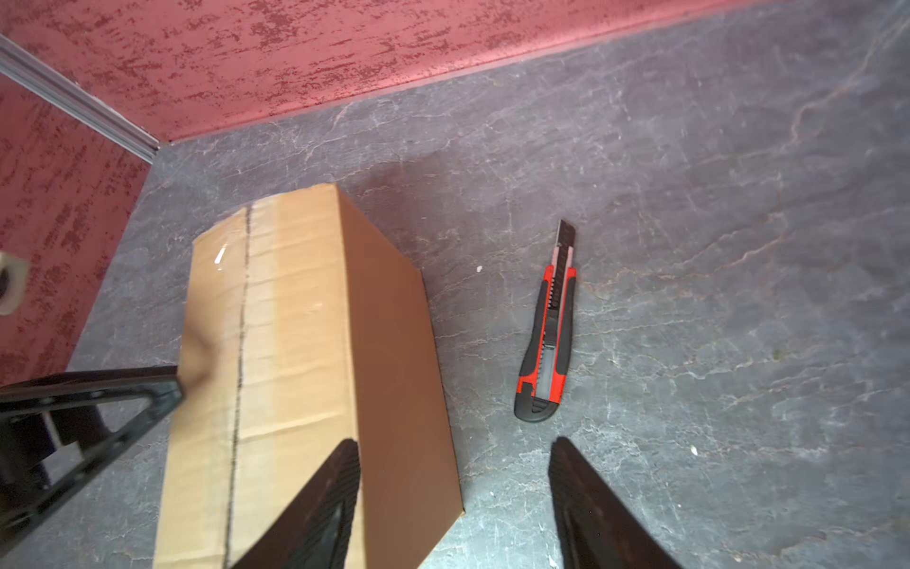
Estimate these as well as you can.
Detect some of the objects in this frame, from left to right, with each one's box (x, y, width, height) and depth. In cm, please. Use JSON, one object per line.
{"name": "cardboard box", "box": [155, 184, 308, 385], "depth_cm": 19.2}
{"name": "red black utility knife", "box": [514, 220, 63, 202], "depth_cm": 28.7}

